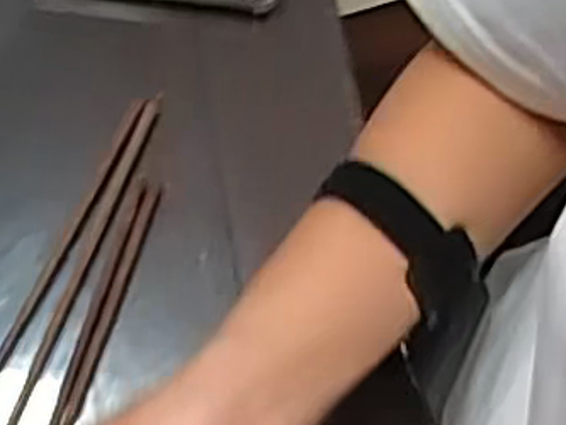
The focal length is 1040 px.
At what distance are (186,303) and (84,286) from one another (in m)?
0.06

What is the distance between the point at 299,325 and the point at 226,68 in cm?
29.4

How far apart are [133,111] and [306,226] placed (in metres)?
0.22

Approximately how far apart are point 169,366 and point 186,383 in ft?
0.63

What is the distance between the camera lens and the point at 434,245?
0.42 m

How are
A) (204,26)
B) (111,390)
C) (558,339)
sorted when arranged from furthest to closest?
(204,26) → (111,390) → (558,339)

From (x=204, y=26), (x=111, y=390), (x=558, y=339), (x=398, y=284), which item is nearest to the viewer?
(x=558, y=339)

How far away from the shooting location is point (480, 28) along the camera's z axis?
394mm

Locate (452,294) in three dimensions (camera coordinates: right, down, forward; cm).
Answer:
(6.8, 3.3, 42.4)

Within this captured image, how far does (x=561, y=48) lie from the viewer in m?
0.36

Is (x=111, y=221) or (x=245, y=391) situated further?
(x=111, y=221)

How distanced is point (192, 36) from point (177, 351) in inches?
7.90

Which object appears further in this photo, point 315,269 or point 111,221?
point 111,221

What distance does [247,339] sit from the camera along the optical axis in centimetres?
38.8

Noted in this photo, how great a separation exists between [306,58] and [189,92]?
77 mm

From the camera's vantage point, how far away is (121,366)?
56.5cm

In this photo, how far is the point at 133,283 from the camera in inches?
22.45

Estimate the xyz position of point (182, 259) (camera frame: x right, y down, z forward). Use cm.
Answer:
(-5.6, 2.6, 58.0)

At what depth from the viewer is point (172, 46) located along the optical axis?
0.65 meters

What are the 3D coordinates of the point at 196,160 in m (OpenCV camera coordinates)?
(-0.055, -0.033, 0.653)

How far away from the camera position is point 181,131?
65.2 centimetres

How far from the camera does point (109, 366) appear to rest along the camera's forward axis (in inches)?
22.19

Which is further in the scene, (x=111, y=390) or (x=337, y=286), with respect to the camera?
(x=111, y=390)
